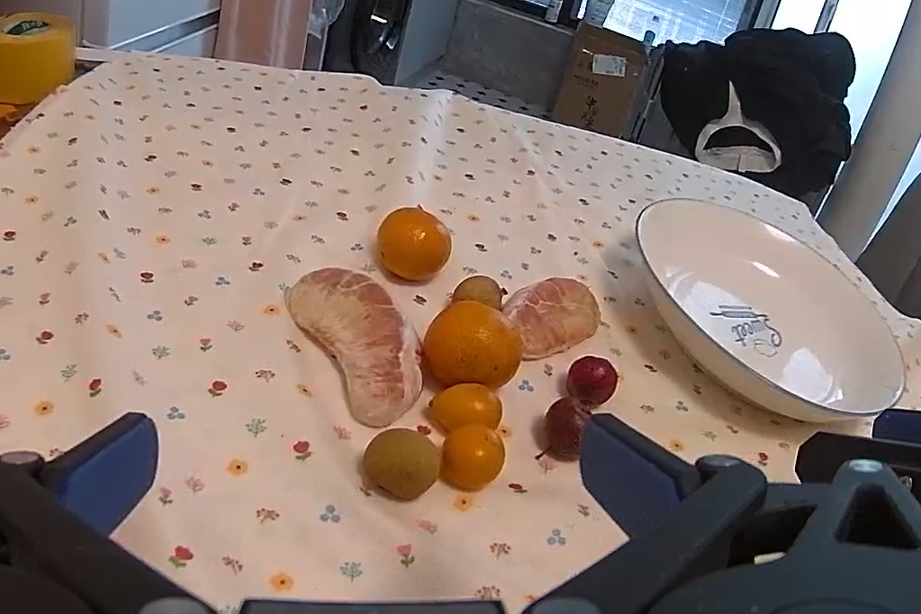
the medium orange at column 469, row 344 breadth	0.042 metres
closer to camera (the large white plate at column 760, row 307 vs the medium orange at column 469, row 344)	the medium orange
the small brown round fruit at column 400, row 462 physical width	0.028 metres
